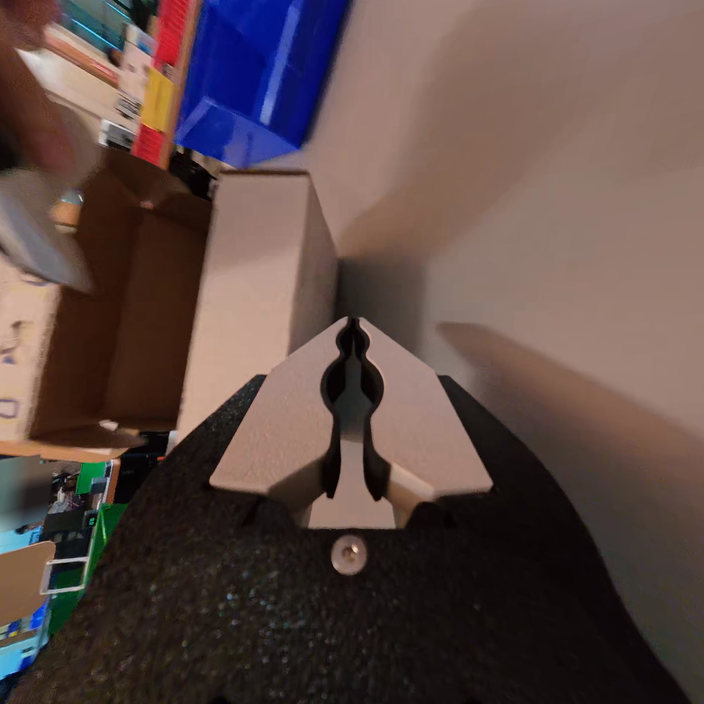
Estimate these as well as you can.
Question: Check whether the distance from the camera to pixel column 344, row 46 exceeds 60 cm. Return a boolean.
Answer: false

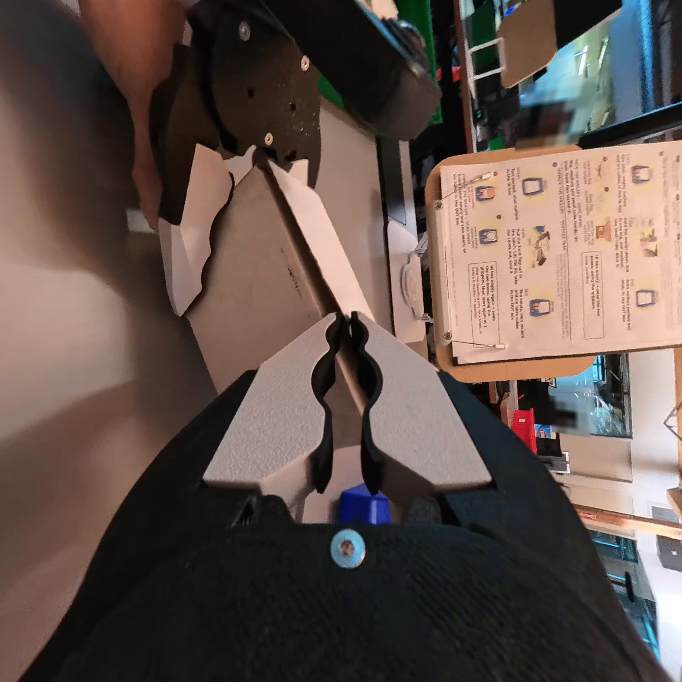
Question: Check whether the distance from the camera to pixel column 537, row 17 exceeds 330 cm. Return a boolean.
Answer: false

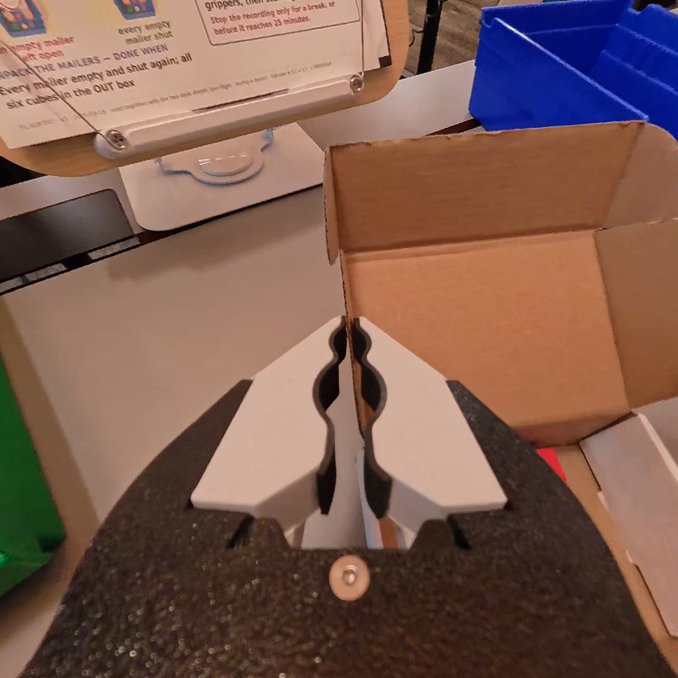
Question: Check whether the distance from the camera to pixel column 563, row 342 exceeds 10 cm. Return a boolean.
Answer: true

